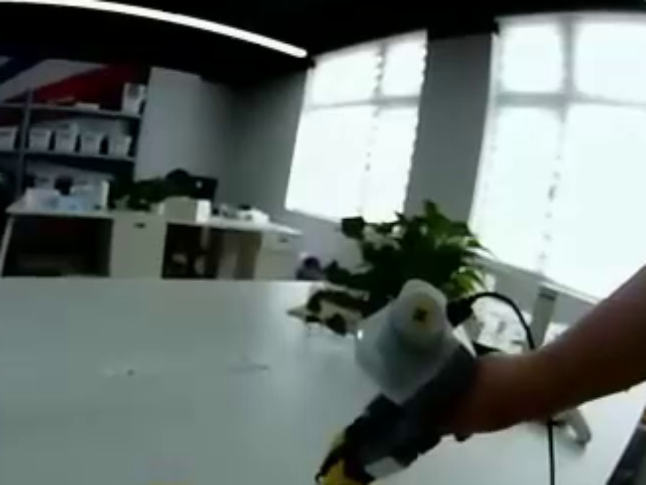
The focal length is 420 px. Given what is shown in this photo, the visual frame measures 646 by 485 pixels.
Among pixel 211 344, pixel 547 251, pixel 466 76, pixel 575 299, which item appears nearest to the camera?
pixel 211 344

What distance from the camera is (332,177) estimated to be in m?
4.215

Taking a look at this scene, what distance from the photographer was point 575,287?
7.658 ft

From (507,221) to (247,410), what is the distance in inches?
103.50

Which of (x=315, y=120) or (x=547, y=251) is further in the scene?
(x=315, y=120)

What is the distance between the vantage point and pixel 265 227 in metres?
3.468

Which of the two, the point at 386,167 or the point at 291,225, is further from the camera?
the point at 291,225

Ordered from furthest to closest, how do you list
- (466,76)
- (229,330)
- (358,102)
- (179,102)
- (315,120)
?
1. (179,102)
2. (315,120)
3. (358,102)
4. (466,76)
5. (229,330)

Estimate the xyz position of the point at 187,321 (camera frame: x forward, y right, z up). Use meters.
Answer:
(0.879, -0.296, -0.170)

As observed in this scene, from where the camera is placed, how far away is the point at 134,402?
0.494 metres

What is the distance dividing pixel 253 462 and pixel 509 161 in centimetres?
283.4

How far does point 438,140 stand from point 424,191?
0.421m

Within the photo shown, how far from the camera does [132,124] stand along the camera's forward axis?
16.295 feet

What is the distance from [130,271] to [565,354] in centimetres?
304.9

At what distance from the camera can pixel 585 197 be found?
7.590 feet

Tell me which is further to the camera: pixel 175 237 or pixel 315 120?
pixel 315 120

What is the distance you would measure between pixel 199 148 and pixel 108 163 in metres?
1.302

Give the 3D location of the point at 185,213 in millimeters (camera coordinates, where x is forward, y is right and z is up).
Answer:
(3149, -1055, 242)

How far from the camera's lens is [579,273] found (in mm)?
2324

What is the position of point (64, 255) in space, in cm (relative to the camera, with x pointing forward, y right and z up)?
(390.5, -275.0, -5.8)

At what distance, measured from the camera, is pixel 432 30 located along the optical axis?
10.501 feet

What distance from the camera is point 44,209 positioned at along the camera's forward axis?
257.3 centimetres

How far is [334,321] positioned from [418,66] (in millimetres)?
3188
